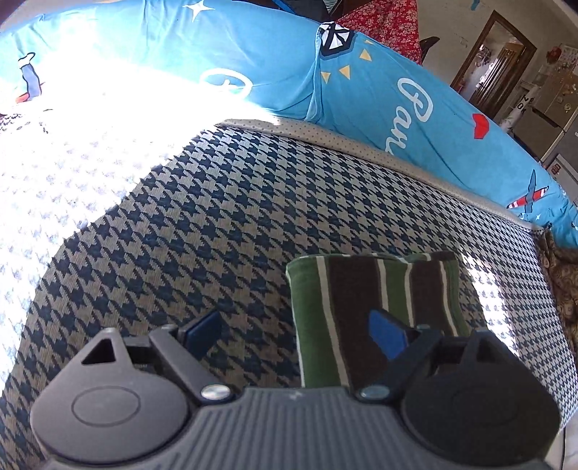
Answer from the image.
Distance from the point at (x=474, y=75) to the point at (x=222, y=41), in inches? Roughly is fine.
approx 196 in

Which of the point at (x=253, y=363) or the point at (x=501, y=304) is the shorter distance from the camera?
It looks like the point at (x=253, y=363) is nearer.

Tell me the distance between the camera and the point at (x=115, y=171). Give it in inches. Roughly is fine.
Somewhere near 9 in.

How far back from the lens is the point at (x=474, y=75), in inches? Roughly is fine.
121 in.

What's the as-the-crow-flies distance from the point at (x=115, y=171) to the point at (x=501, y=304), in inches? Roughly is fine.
I'd say 21 in.

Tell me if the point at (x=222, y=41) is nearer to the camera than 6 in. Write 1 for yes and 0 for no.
0

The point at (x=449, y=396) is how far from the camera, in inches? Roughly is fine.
About 2 in.

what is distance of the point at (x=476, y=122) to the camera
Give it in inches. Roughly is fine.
Depth: 15 in.

